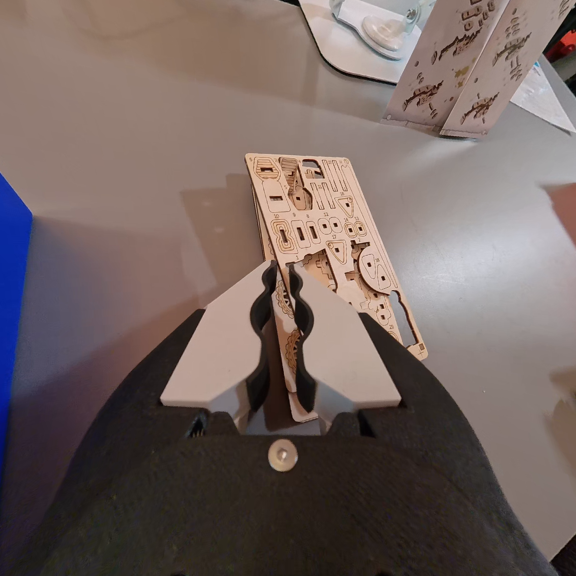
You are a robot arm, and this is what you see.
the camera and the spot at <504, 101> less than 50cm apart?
Yes
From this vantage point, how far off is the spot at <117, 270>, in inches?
5.5in
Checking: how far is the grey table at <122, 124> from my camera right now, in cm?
17.3cm
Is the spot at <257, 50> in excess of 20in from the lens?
No
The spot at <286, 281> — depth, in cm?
14.8cm
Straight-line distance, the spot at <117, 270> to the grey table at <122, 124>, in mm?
113mm
